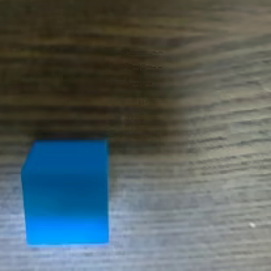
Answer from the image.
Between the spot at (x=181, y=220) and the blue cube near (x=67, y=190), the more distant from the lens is the spot at (x=181, y=220).
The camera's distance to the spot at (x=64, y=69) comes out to 0.140 m.
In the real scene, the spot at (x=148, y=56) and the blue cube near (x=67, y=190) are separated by 0.051 m, point to point.
